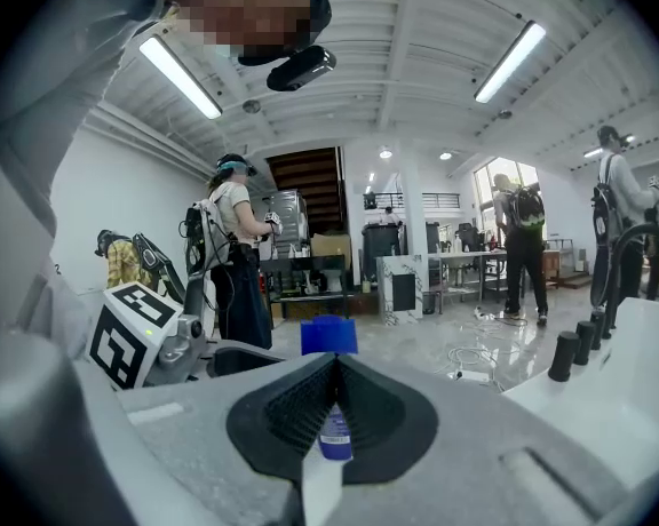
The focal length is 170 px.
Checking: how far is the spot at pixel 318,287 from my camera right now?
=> ~252 cm
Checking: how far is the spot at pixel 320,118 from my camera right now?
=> ~213 cm
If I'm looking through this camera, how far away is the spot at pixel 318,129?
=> ~229 cm
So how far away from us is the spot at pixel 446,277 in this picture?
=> ~236 cm
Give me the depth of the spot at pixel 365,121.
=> ~222 cm
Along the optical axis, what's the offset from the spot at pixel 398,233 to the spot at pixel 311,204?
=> ~111 cm
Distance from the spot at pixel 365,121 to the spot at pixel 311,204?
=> ~201 cm
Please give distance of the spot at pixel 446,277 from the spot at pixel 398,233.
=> ~104 cm
